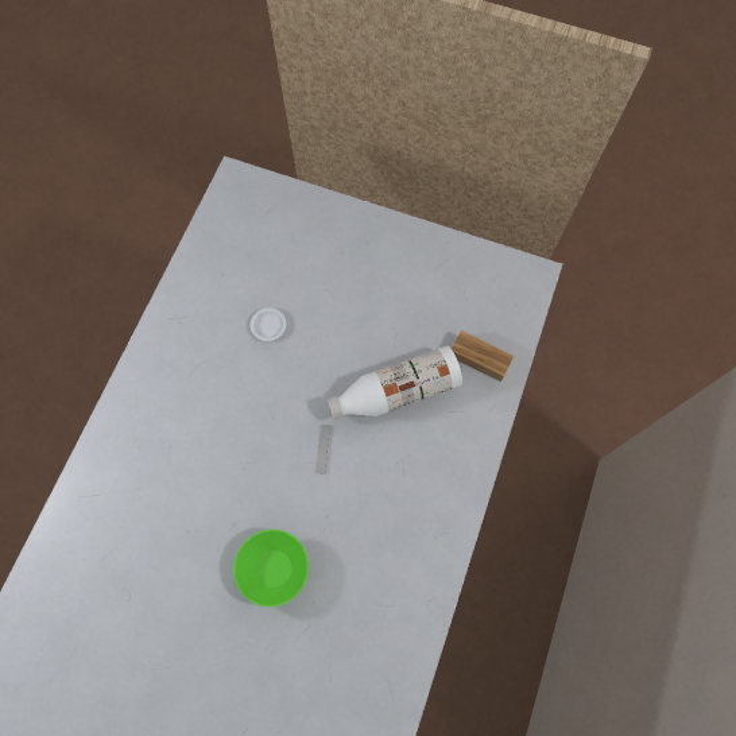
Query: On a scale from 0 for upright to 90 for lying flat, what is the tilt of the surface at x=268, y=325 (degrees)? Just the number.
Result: 90
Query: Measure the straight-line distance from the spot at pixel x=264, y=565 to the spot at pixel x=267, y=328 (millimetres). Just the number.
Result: 332
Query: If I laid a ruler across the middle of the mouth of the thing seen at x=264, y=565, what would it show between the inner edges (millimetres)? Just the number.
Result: 89
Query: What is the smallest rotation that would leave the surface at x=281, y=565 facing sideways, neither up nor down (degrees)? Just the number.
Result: 90
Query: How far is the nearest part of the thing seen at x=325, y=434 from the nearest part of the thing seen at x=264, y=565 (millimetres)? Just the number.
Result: 91
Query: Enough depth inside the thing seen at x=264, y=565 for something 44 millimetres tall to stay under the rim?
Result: no
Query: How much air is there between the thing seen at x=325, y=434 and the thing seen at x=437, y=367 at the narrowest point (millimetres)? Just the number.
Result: 15
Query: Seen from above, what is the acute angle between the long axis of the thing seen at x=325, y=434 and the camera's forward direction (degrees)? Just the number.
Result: 6
